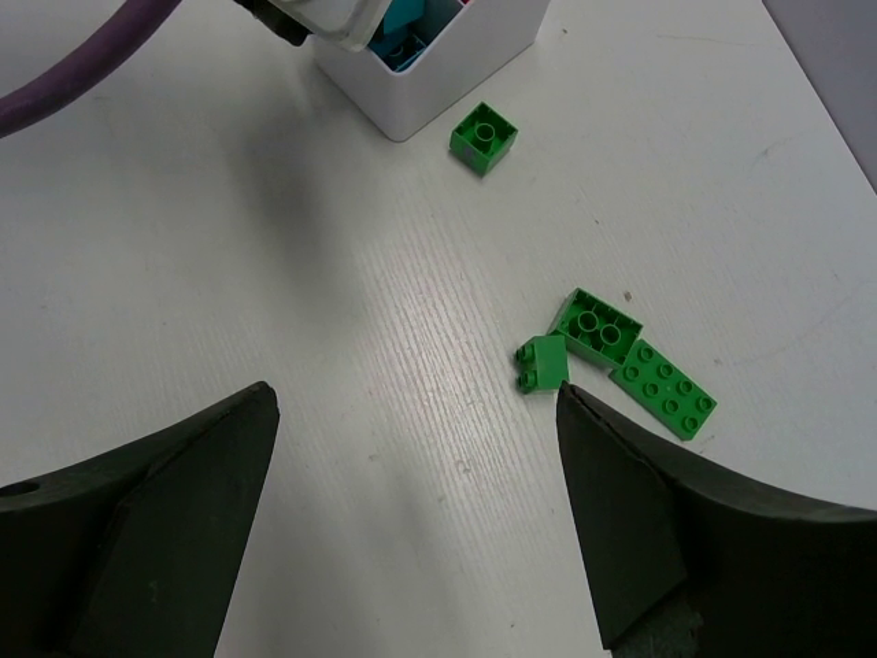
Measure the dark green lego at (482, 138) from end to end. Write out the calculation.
Real span ≈ 3.8 cm
Endpoints: (463, 162), (501, 117)
Span in pixels = √((501 - 463)² + (162 - 117)²) = 59 px
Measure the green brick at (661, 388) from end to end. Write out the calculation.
Real span ≈ 6.2 cm
Endpoints: (627, 359), (703, 424)
Span in pixels = √((703 - 627)² + (424 - 359)²) = 100 px
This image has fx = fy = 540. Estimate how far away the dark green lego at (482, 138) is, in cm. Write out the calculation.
Depth = focal length · real span / span in pixels = 540 · 3.8 / 59 = 34.8 cm
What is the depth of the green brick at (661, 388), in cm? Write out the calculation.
Depth = focal length · real span / span in pixels = 540 · 6.2 / 100 = 33.5 cm
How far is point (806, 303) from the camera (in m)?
0.372
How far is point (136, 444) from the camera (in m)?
0.098
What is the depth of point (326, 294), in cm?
34.2
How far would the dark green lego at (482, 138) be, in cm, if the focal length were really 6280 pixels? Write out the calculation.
Depth = focal length · real span / span in pixels = 6280 · 3.8 / 59 = 404.5 cm
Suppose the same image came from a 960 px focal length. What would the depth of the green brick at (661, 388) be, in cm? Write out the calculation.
Depth = focal length · real span / span in pixels = 960 · 6.2 / 100 = 59.5 cm
